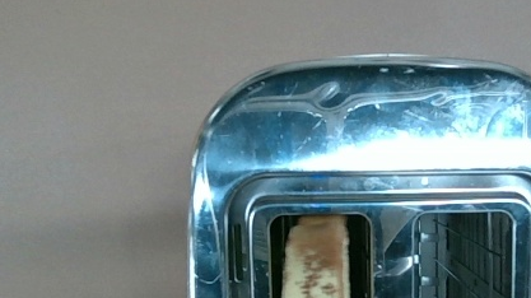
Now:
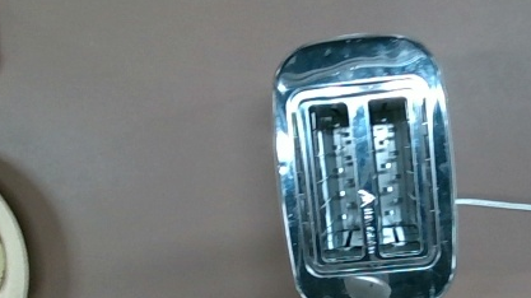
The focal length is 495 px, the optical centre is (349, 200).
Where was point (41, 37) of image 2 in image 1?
out of view
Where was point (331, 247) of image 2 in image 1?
out of view
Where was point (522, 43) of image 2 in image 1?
out of view
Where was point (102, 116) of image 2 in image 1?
out of view
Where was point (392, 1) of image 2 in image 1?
[435, 5]
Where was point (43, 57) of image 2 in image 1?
out of view
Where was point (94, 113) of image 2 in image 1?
out of view
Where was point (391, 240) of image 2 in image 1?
out of view
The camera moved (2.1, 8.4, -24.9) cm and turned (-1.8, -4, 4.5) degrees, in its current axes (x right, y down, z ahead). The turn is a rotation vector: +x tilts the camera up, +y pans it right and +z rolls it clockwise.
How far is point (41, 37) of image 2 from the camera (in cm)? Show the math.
Match in image 1: out of view, so can't triangulate
Depth: about 61.5 cm
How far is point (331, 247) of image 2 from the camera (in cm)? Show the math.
Match in image 1: out of view, so can't triangulate
Depth: about 45.0 cm
